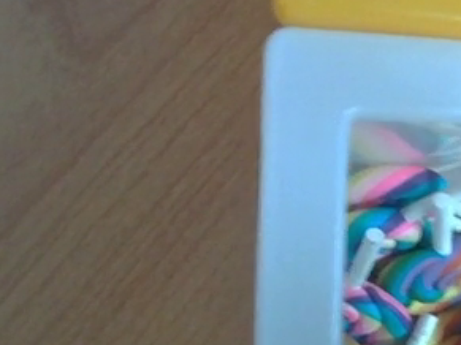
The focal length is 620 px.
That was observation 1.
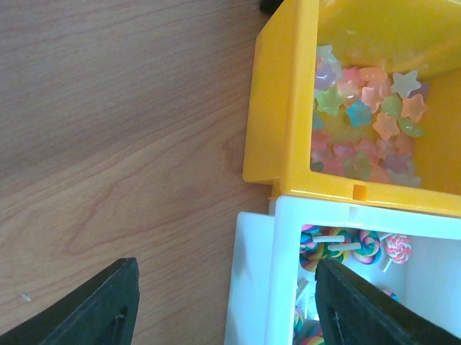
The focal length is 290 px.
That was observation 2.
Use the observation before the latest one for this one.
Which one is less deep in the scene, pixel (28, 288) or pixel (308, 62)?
pixel (308, 62)
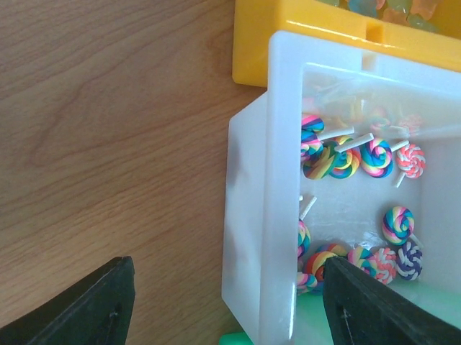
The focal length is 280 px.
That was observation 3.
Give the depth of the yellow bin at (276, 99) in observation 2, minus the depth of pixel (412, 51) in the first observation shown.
0.069 m
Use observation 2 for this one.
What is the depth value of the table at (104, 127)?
about 0.166 m
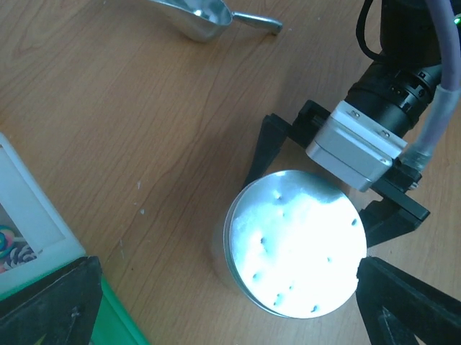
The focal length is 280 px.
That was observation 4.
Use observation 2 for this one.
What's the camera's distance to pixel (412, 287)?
about 0.218 m
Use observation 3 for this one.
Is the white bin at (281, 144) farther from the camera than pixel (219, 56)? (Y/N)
N
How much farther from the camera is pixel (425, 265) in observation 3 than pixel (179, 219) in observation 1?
0.043 m
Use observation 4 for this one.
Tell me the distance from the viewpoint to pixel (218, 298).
about 0.237 m
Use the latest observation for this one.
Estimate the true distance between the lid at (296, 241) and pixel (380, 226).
about 0.094 m
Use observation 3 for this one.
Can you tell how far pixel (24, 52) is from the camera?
about 0.132 m
